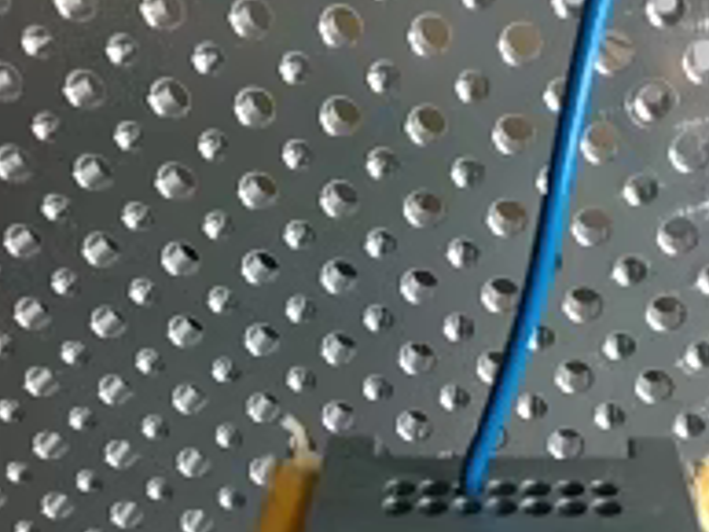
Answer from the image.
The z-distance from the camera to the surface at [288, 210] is 271 mm.
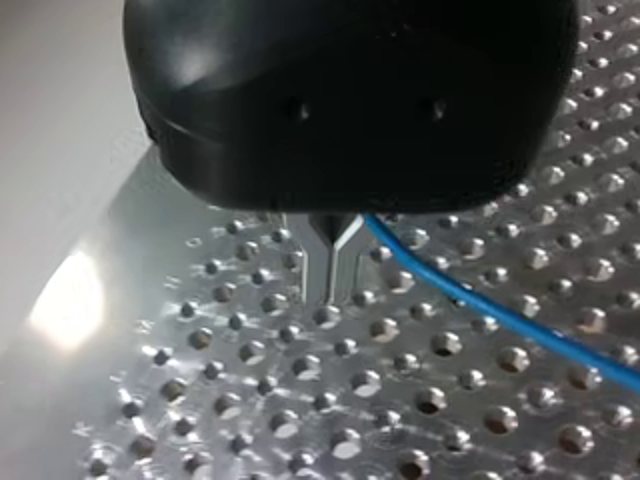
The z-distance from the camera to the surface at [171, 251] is 239 mm.
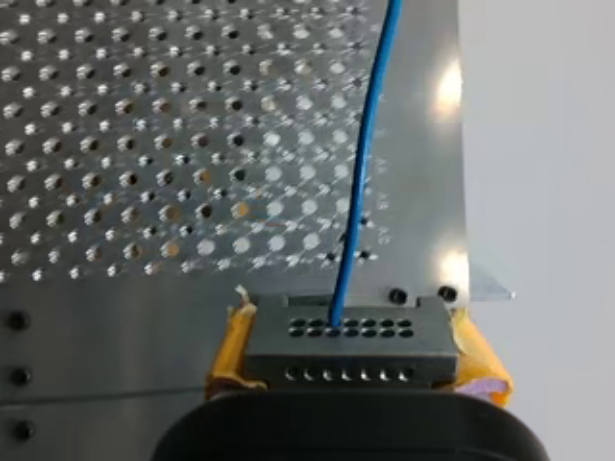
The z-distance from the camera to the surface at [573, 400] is 370 mm.
